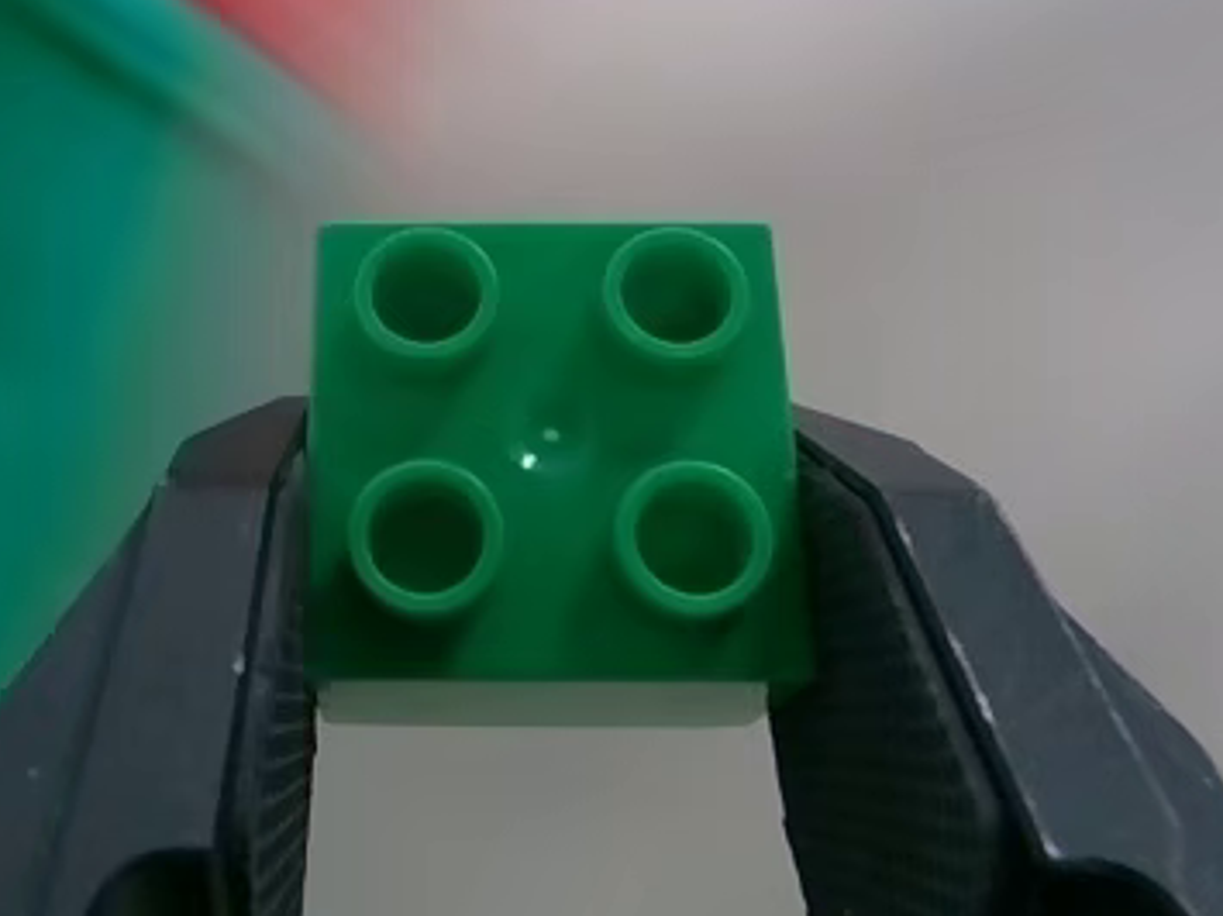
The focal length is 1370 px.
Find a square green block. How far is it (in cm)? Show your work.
Pixel: (546, 470)
Edges: (308, 471), (797, 471)
Apparent span = 797 - 308 = 489 px
Actual span: about 3.0 cm
Distance from the camera = focal length * actual span / apparent span = 1370 * 3.0 / 489 = 8.4 cm
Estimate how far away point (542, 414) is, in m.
0.09
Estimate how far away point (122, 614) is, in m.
0.07
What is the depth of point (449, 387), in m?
0.09
